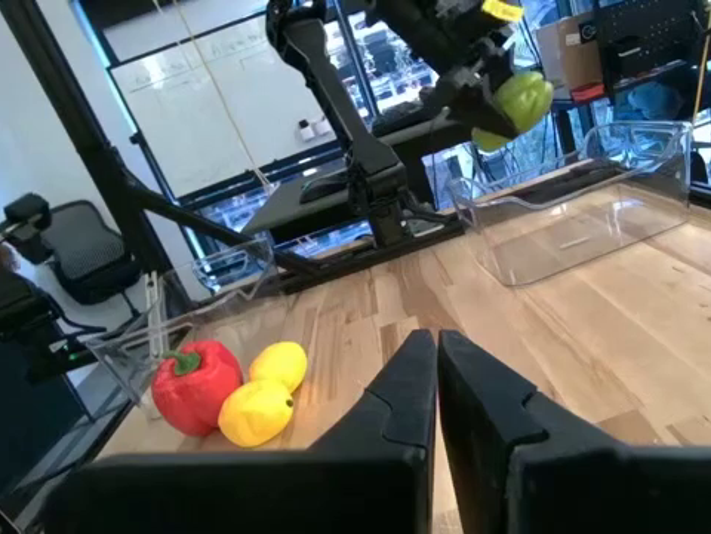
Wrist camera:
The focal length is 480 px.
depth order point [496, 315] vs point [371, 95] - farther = Point [371, 95].
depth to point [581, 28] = 1.98 meters.
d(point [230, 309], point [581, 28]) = 2.00 meters.
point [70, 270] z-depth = 3.63 meters.
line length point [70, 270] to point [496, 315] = 3.83 meters.
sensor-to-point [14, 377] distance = 2.45 meters.
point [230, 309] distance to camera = 0.77 meters.
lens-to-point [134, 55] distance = 3.30 meters.
